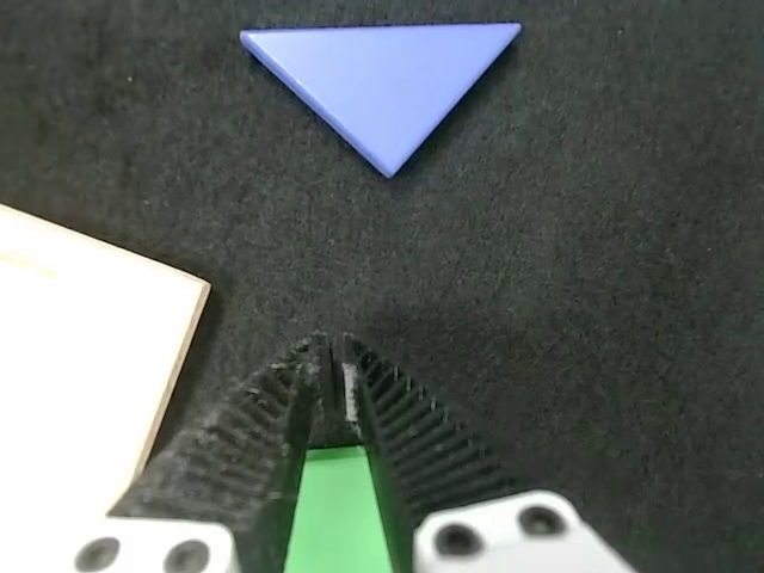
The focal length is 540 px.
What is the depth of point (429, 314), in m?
0.142
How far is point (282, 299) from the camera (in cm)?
13.9
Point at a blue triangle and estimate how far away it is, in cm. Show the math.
Position in the image: (384, 85)
Edges: (380, 27), (384, 176)
Apparent size = √((384 - 380)² + (176 - 27)²) = 149 px
True size ≈ 3.5 cm
Depth = focal length × true size / apparent size = 540 × 3.5 / 149 = 12.7 cm
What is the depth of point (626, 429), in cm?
14.8
